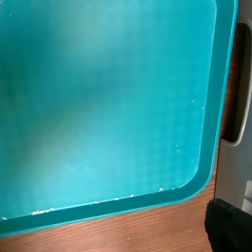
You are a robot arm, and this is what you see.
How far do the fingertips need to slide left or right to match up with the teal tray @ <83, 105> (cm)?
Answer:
1.7 to the left
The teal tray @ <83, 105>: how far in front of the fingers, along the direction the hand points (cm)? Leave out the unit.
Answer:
18.0
